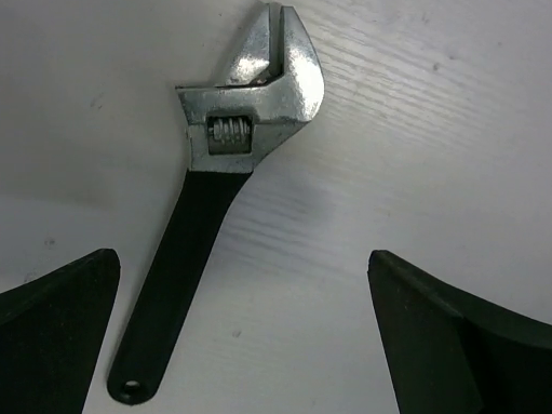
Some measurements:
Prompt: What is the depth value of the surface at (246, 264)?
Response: 18.2 cm

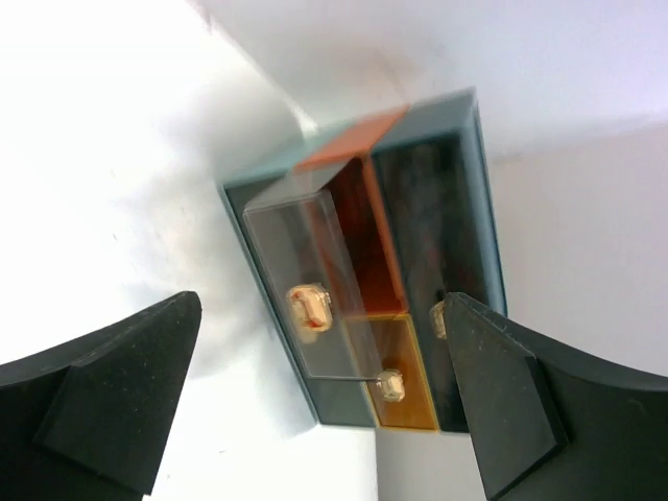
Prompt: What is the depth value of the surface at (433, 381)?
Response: 43.1 cm

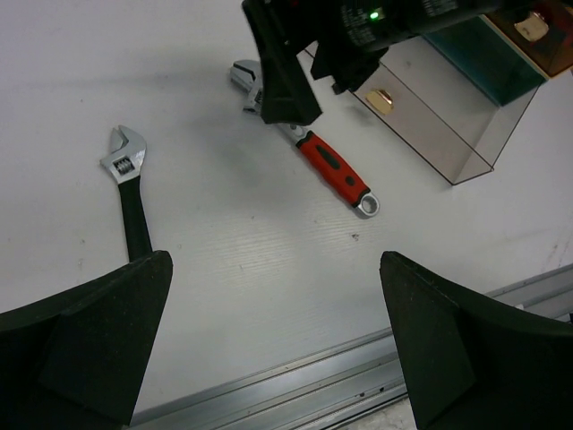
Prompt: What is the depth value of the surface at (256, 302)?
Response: 37.5 cm

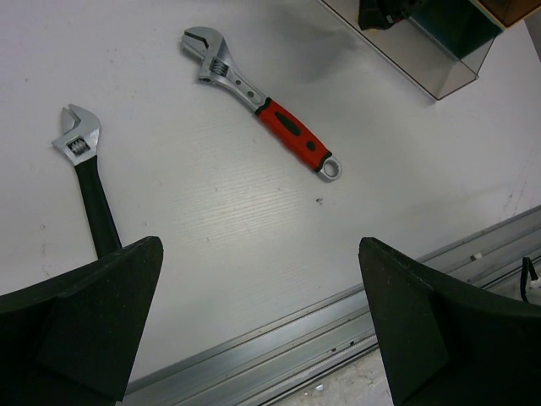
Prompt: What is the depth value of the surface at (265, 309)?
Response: 36.9 cm

